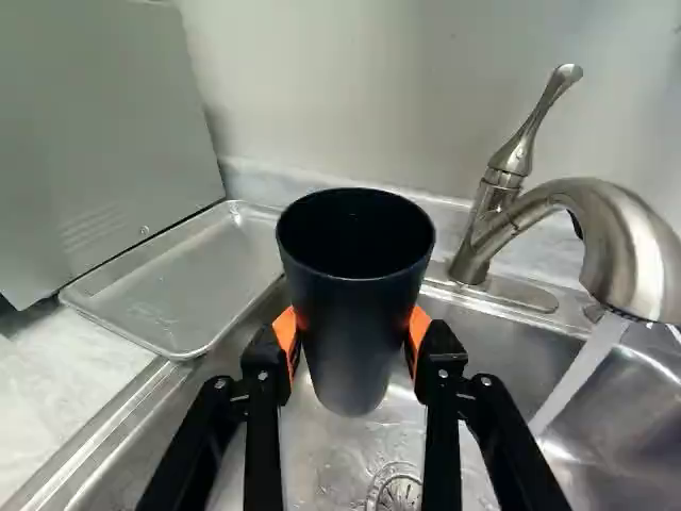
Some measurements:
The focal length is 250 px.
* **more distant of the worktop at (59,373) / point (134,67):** Point (134,67)
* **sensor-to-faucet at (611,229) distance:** 144mm
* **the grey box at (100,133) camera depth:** 306mm
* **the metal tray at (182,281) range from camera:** 375mm
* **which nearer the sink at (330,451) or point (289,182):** The sink at (330,451)
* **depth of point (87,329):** 301mm
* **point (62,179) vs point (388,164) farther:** Point (388,164)
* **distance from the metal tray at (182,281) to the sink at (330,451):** 338mm
